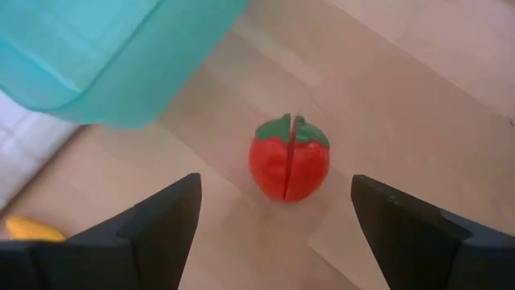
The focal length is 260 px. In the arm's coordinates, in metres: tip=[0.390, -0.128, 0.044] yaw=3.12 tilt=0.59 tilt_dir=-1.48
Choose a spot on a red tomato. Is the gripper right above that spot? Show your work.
Red tomato: pixel (288, 156)
Where the gripper would land: (280, 190)
Error right in the image: about 0.004 m
Error up in the image: about 0.016 m
Image right, in the arm's axes = (cos(yaw), sin(yaw)) = (cos(3.12), sin(3.12)) = (-1.000, 0.022)
Image up, in the arm's axes = (-sin(yaw), cos(yaw)) = (-0.022, -1.000)
Move = error right * image right + error up * image up = 0.004 * (-1.000, 0.022) + 0.016 * (-0.022, -1.000) = (-0.004, -0.016) m
New position = tip + move = (0.390, -0.128) + (-0.004, -0.016) = (0.386, -0.144) m
Distance to move = sqrt((-0.004)^2 + (-0.016)^2) = 0.016 m
Lined up (within 0.02 m)? 0.016 < 0.02, so yes
